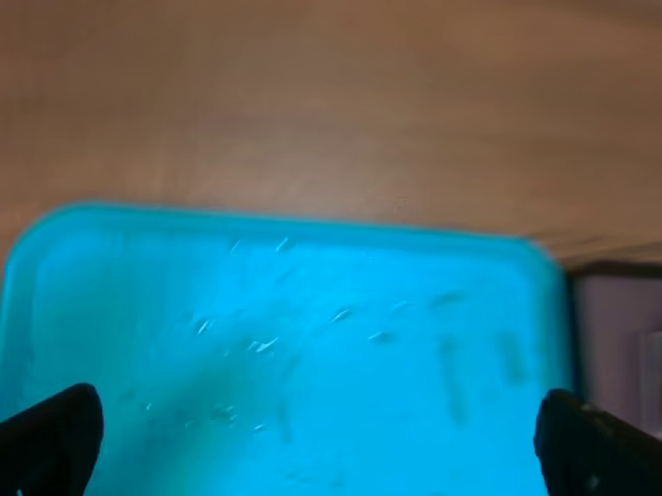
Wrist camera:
**Question:** whats the distance to the light blue plate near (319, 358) from the gripper fingers
Reply in plain English.
**Answer:** Distance is 235 millimeters.

